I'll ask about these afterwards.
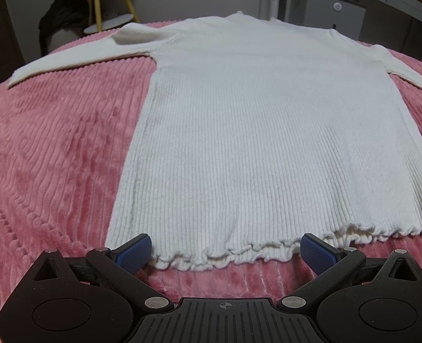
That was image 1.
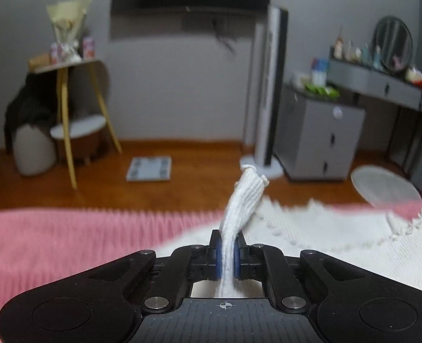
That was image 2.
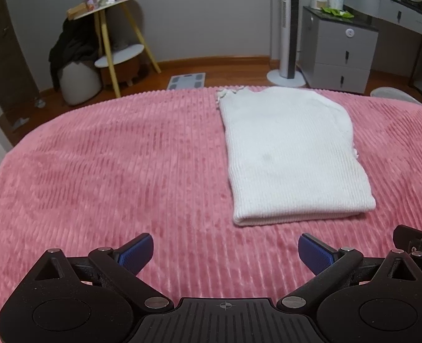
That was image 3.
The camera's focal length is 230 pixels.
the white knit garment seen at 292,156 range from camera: 31cm
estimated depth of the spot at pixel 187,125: 44cm
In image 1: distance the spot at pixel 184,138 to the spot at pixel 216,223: 10cm
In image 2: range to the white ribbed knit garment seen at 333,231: 30cm
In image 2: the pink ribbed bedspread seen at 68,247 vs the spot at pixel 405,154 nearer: The pink ribbed bedspread seen at 68,247
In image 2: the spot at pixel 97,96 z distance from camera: 132cm
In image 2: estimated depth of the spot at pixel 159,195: 121cm
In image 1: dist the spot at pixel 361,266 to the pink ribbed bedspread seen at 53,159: 29cm
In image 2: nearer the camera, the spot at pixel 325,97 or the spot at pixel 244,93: The spot at pixel 325,97
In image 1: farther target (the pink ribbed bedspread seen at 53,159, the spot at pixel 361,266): The pink ribbed bedspread seen at 53,159
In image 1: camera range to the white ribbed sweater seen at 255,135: 23cm
